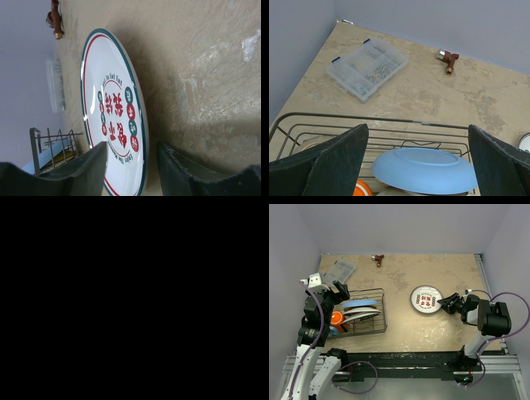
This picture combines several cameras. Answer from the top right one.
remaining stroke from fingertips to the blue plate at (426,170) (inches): 0.6
